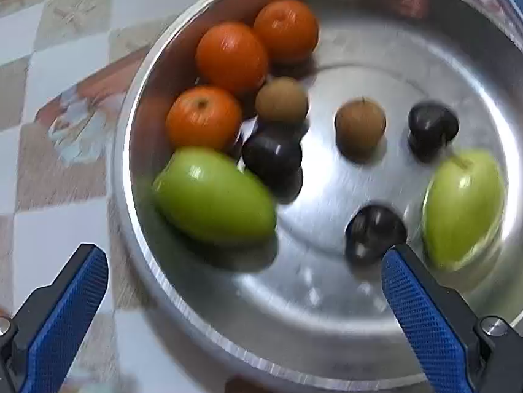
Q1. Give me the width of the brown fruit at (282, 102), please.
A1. about 3cm

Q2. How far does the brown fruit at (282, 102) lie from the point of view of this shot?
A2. about 18cm

